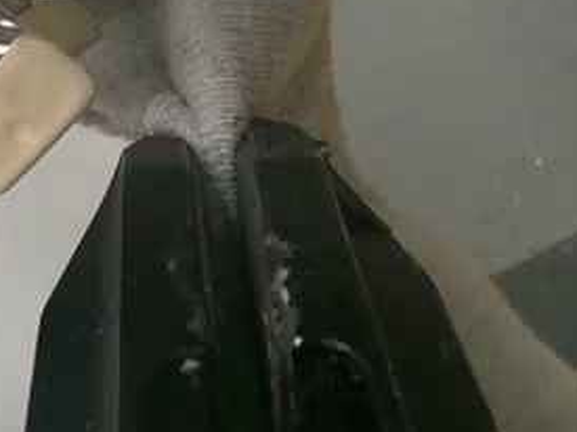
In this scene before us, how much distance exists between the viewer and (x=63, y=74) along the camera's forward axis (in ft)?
0.337

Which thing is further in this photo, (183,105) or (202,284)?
(183,105)

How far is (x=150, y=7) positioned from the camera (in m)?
0.104

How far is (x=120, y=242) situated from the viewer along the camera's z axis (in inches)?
2.86

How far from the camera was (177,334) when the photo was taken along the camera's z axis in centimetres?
6.5

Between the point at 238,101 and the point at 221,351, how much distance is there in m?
0.036

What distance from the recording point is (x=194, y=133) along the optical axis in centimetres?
9.5

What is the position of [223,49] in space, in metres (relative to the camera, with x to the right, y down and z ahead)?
(-0.008, -0.020, 0.098)

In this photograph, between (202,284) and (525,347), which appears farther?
(525,347)

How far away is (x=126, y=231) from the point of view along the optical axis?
0.074m

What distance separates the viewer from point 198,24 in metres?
0.100

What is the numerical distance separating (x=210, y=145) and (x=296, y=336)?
0.034 m

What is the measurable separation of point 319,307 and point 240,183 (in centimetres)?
2.4

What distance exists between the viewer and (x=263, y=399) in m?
0.067

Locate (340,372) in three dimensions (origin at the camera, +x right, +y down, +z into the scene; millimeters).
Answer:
(4, 12, 65)

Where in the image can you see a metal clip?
(7, 108)
